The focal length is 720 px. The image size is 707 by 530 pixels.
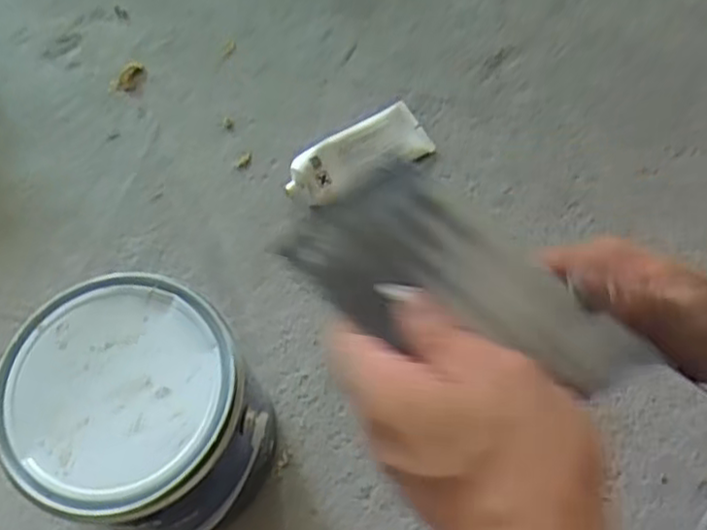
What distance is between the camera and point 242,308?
1.980 ft

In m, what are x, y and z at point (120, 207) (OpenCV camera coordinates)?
(-0.208, -0.052, 0.646)

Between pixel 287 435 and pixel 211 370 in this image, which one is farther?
pixel 287 435

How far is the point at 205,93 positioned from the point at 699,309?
19.26 inches

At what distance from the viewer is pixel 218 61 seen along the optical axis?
2.222 ft

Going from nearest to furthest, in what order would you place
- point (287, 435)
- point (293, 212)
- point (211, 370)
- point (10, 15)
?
point (211, 370) < point (287, 435) < point (293, 212) < point (10, 15)

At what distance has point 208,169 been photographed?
2.120 feet

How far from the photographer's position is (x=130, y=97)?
0.670 m

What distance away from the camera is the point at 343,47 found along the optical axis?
67.2 cm

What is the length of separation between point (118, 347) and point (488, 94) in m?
0.441

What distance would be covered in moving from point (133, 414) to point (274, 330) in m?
0.192

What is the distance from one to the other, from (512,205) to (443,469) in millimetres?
449

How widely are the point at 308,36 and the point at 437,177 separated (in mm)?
183

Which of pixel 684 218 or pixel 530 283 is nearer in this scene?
pixel 530 283

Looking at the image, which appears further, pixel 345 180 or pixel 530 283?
pixel 345 180

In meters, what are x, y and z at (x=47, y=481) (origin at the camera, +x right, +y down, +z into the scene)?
(-0.171, 0.121, 0.403)

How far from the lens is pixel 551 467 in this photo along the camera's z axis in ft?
0.739

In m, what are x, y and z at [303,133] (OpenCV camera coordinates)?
(-0.045, -0.118, 0.651)

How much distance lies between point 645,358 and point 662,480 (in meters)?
0.316

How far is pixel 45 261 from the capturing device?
24.37 inches

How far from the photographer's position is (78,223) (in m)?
0.634

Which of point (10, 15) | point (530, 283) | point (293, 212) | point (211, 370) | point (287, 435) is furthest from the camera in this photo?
point (10, 15)

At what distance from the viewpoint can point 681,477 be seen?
545 millimetres
